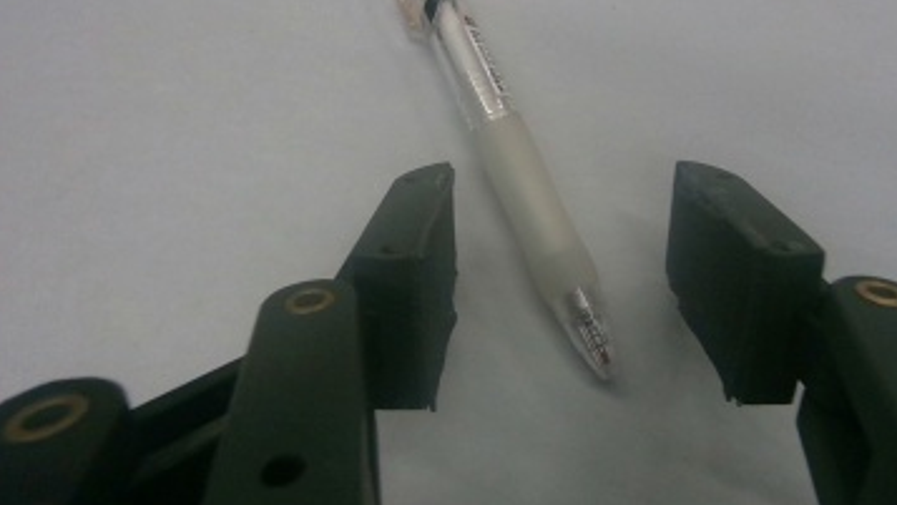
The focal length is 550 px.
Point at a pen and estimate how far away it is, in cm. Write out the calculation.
Position in the image: (438, 16)
Edge pixels: (478, 146), (523, 124)
Size in pixels = sqrt((523 - 478)^2 + (146 - 124)^2) = 50 px
Physical size: about 1.1 cm
Distance = focal length * physical size / size in pixels = 550 * 1.1 / 50 = 12.1 cm
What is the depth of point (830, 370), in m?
0.069
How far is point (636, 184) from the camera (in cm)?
12.0
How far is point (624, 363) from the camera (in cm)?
10.4
